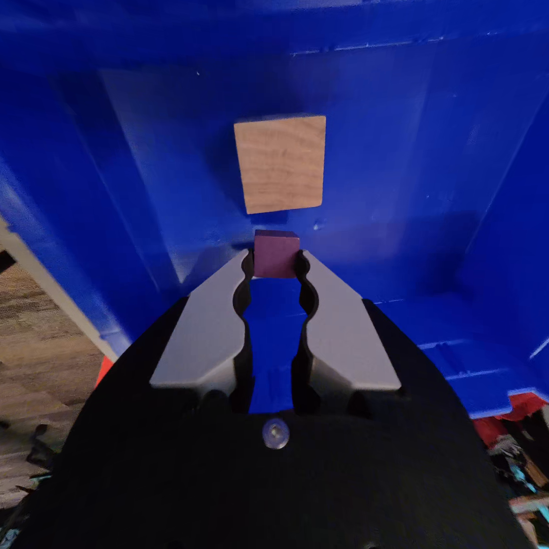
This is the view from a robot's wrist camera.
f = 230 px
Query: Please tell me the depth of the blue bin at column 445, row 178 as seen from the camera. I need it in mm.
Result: Its depth is about 158 mm.
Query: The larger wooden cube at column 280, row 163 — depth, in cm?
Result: The larger wooden cube at column 280, row 163 sits about 10.4 cm away.
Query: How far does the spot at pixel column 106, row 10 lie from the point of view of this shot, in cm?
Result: Its depth is about 6.4 cm.
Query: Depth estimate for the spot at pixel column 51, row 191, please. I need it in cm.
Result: Approximately 10.3 cm.
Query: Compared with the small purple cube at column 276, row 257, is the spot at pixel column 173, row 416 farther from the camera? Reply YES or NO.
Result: NO
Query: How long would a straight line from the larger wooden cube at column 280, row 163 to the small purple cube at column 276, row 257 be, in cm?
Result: I get 5.1 cm.
